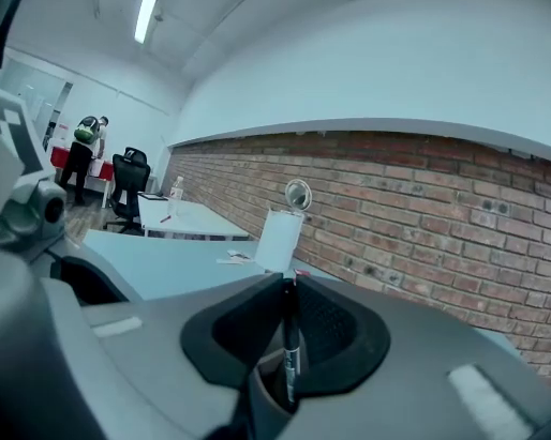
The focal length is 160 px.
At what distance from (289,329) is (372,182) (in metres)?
0.642

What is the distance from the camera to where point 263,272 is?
545mm

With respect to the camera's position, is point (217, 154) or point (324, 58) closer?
point (324, 58)

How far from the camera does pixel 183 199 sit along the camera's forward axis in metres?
1.892

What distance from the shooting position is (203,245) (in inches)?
24.08

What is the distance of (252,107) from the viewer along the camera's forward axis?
967 mm

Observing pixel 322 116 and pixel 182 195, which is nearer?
pixel 322 116

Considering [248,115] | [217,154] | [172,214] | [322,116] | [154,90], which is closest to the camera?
[322,116]

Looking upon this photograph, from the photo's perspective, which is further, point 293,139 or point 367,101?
point 293,139

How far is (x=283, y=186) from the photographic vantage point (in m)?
0.872

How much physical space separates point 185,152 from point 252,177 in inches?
73.13

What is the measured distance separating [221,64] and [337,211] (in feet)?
9.257

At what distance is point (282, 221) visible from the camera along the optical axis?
0.572 meters

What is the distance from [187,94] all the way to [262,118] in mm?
3489

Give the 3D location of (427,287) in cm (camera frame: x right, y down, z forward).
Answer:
(51.1, 25.4, 41.2)

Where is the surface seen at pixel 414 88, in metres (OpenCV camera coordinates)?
(0.504, -0.468, 0.346)

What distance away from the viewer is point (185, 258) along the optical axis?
475mm

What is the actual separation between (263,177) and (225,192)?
1.364 feet

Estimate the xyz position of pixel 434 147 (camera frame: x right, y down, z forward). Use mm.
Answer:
(602, -258, 407)

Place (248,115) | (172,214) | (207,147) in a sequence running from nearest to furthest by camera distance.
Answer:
(172,214) < (248,115) < (207,147)

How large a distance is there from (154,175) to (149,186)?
11.28 inches

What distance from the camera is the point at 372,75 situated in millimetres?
448

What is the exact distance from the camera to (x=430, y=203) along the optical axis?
1.400 feet
